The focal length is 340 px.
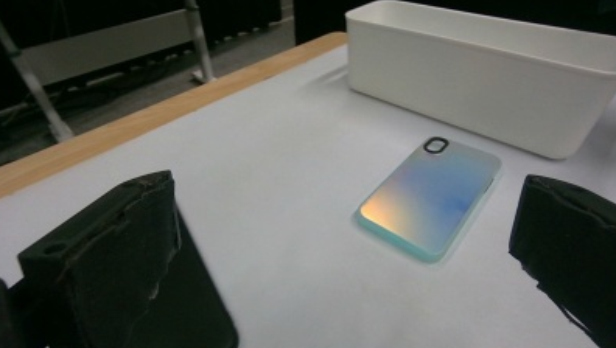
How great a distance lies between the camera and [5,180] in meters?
0.36

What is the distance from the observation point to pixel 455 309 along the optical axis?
0.22 m

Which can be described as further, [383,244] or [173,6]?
[173,6]

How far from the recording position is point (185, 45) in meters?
2.16

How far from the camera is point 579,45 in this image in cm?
33.1

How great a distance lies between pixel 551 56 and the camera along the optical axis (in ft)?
1.15

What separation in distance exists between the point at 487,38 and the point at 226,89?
1.165ft

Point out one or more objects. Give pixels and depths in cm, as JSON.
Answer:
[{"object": "iridescent phone case", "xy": [430, 196], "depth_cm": 28.7}]

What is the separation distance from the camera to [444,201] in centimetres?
28.3

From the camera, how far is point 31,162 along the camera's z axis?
0.39 metres

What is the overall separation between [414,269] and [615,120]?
33.0 cm

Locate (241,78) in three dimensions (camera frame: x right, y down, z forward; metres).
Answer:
(-0.105, -0.153, 0.542)

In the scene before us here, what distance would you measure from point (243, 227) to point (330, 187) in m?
0.09

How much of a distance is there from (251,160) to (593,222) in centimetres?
30.1

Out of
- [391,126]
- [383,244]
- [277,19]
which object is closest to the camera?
[383,244]

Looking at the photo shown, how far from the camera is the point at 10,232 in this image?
0.28m

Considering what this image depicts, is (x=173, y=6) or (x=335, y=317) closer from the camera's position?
(x=335, y=317)

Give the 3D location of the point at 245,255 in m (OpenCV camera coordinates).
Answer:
(-0.047, 0.061, 0.255)
